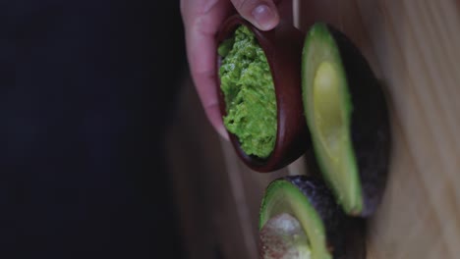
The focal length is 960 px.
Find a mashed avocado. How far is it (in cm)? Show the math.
Pixel: (248, 93)
Edge pixels: (237, 28), (259, 157)
Apparent size = sqrt((259 - 237)^2 + (157 - 28)^2) = 131 px
Actual size ≈ 8.1 cm
Distance = focal length * actual size / apparent size = 960 * 8.1 / 131 = 59.4 cm
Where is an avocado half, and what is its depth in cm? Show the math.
Pixel: (345, 119)
Edge pixels: (321, 23), (367, 215)
Apparent size = sqrt((367 - 321)^2 + (215 - 23)^2) = 197 px
Actual size ≈ 10.6 cm
Distance = focal length * actual size / apparent size = 960 * 10.6 / 197 = 51.7 cm
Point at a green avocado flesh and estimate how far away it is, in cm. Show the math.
Pixel: (329, 116)
Edge pixels: (314, 25), (351, 214)
Apparent size = sqrt((351 - 314)^2 + (214 - 25)^2) = 193 px
Actual size ≈ 10.6 cm
Distance = focal length * actual size / apparent size = 960 * 10.6 / 193 = 52.7 cm
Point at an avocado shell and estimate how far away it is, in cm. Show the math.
Pixel: (367, 123)
Edge pixels: (341, 32), (376, 207)
Apparent size = sqrt((376 - 341)^2 + (207 - 32)^2) = 178 px
Actual size ≈ 9.5 cm
Distance = focal length * actual size / apparent size = 960 * 9.5 / 178 = 51.2 cm
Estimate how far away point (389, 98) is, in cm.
52.2
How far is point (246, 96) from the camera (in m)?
0.593
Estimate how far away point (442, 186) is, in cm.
48.3
